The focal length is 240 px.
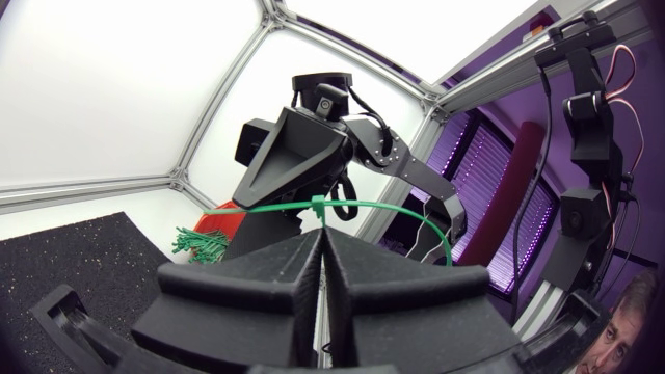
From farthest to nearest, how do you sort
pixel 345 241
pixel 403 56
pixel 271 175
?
pixel 403 56, pixel 271 175, pixel 345 241

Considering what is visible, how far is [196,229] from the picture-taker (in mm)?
498

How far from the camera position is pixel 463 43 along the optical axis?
0.429 meters

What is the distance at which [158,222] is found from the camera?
53.1 centimetres

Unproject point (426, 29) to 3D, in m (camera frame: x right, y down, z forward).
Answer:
(0.259, -0.351, 0.474)

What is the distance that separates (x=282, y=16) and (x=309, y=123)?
2.644 feet

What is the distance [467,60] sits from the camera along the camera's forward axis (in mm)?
476

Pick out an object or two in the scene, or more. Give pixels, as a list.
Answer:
- tie (319,204)

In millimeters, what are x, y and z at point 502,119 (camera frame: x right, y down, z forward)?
(1991, -554, 2022)

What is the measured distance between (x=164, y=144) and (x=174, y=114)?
11.3cm

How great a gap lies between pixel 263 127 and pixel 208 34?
59.2cm

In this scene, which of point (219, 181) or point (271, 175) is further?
point (219, 181)

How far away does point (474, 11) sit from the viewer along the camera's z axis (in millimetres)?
323

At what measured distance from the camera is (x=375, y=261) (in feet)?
0.189

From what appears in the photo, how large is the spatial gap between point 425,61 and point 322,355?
813 millimetres

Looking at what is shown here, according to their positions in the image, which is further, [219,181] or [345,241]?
[219,181]

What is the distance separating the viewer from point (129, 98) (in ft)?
1.411

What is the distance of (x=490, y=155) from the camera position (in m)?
2.372
